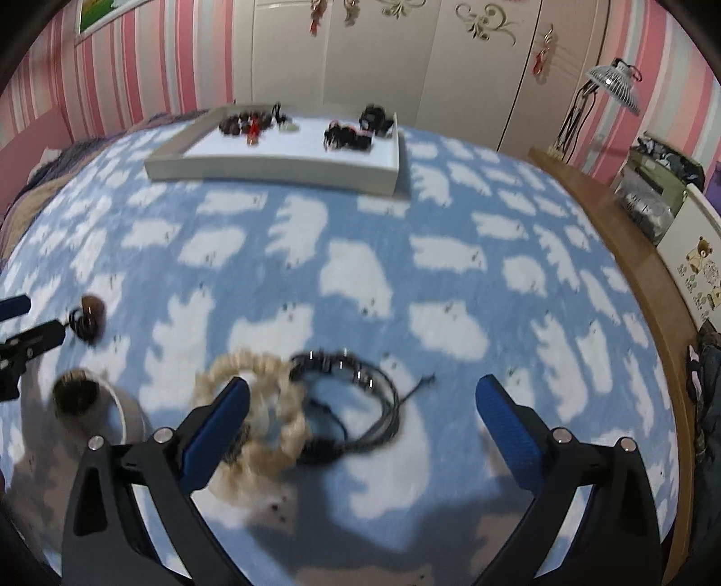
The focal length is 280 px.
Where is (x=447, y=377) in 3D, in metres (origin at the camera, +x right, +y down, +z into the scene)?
(0.056, 0.053, 0.170)

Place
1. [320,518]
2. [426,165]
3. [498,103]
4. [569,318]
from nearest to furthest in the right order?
[320,518], [569,318], [426,165], [498,103]

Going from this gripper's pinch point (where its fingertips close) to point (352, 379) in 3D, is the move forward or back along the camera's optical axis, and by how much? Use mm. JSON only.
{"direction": "forward", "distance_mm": 32}

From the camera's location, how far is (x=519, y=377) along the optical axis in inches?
6.87

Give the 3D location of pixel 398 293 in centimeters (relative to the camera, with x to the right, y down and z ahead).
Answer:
(2.8, -0.2, 20.8)

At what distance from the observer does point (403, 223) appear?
0.261 metres

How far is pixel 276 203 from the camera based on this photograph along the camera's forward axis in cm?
25.7

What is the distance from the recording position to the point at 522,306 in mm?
216

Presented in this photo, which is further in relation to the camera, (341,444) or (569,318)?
(569,318)

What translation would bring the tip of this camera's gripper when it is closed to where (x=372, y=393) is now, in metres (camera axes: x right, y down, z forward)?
(0.006, 0.021, 0.028)

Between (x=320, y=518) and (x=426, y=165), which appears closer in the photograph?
(x=320, y=518)

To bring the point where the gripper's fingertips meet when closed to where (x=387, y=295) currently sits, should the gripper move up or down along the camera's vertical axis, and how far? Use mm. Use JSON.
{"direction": "up", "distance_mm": 37}

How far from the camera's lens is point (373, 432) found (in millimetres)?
143

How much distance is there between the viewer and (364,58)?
2.558 ft

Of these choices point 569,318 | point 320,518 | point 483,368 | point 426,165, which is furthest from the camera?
point 426,165

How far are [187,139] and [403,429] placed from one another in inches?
18.47

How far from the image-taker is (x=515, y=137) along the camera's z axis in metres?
0.965

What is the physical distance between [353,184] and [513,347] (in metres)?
0.218

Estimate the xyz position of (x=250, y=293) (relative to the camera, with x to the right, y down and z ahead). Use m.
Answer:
(-0.080, -0.002, 0.190)

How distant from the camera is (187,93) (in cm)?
121.7

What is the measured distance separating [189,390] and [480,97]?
1287 millimetres

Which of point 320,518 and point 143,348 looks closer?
point 320,518

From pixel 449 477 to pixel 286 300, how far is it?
0.518 feet

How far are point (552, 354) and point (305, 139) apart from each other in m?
0.408

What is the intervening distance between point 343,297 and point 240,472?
13.5 cm

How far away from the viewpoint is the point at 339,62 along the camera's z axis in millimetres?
793

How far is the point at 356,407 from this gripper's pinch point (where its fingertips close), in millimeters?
37
